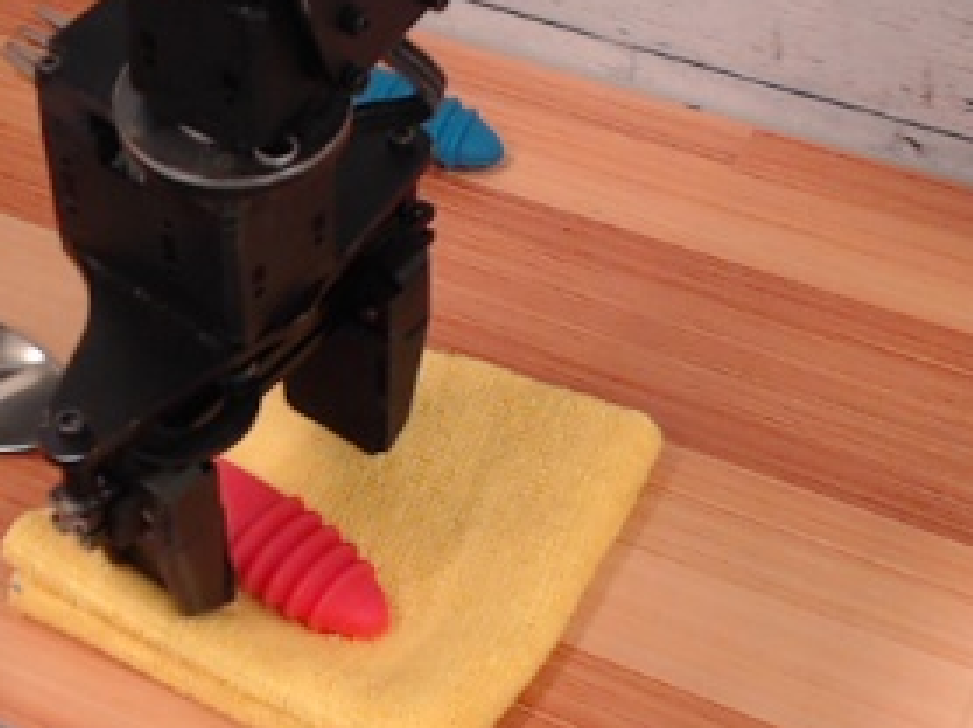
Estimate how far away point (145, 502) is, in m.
0.38
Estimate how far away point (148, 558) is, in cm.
41.8
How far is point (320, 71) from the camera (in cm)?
34.2
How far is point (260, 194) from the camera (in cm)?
34.6
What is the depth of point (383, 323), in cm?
41.9
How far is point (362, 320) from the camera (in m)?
0.42
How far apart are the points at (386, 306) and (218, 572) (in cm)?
6.1
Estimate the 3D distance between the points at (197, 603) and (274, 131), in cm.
10.9
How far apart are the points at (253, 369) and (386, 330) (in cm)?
3.4
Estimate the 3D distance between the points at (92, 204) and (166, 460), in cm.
4.8
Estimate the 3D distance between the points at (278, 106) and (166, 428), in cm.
7.7
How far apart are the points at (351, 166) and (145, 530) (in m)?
0.08
